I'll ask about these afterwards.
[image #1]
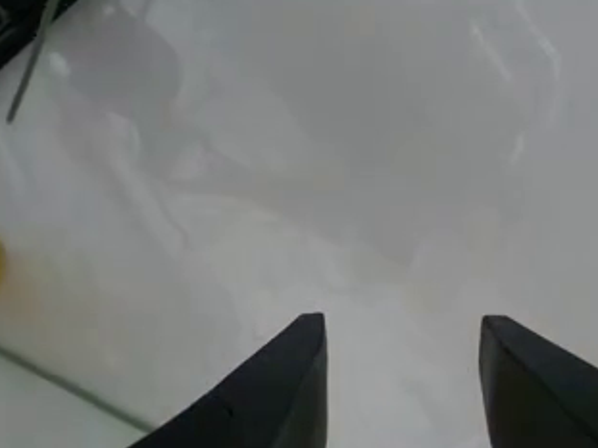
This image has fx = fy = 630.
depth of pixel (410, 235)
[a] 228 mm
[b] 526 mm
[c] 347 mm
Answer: c
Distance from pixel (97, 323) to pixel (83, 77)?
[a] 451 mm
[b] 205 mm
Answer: b
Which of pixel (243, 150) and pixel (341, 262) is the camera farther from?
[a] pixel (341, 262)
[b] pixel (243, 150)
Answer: b
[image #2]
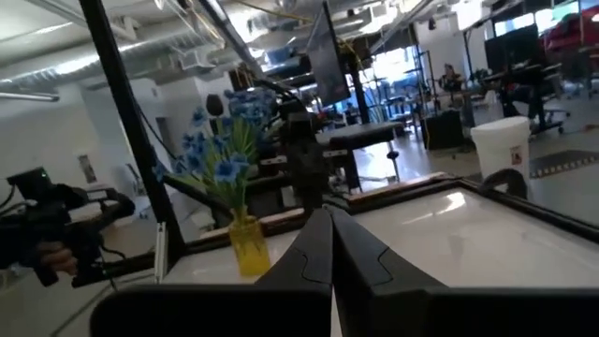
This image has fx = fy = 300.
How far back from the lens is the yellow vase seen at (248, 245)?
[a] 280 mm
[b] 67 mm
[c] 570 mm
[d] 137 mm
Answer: c
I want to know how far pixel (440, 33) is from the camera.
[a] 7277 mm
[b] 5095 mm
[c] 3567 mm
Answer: b
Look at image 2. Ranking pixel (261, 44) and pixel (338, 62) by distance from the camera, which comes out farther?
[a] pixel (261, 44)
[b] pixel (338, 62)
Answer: a
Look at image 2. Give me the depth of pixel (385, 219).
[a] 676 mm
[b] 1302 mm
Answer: a
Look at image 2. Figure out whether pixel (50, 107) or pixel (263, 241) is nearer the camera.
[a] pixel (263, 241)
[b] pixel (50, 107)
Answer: a
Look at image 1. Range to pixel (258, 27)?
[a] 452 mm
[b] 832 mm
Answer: a
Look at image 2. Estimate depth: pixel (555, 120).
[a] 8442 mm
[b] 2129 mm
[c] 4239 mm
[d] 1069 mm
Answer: c
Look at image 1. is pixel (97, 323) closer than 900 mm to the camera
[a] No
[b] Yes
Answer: b
